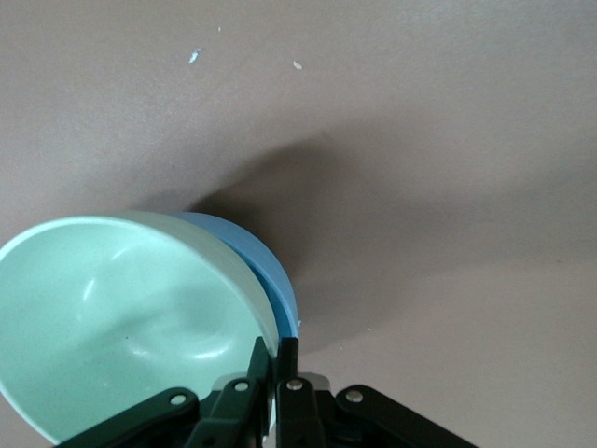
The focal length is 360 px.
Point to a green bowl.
(122, 313)

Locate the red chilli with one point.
No red chilli in view

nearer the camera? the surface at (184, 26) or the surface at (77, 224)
The surface at (77, 224)

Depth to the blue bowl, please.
Approx. 17.0 cm

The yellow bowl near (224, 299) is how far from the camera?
Not in this picture

